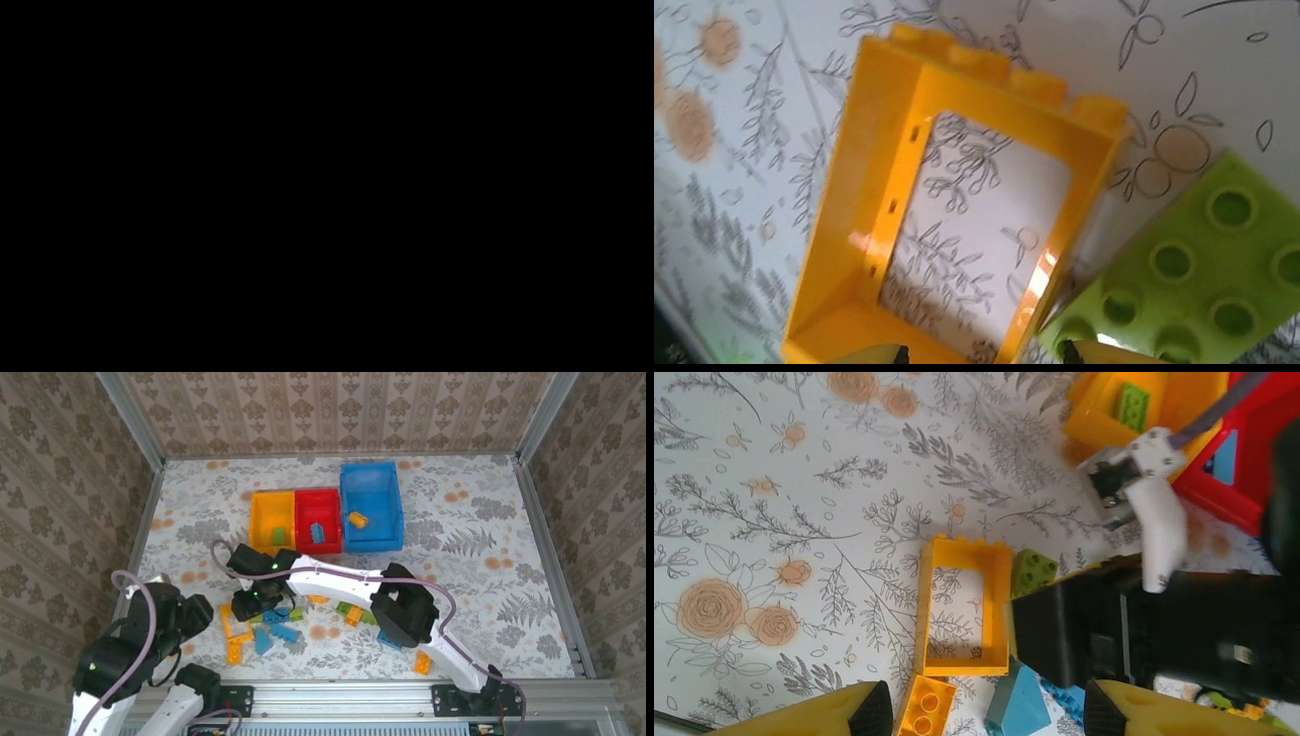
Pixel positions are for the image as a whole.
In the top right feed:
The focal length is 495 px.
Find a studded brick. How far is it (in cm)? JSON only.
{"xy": [1205, 265], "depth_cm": 10.2}
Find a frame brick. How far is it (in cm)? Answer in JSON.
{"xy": [866, 205], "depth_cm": 14.9}
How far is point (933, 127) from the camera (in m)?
0.15
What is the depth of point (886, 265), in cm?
16.1
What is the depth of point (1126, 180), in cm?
12.7
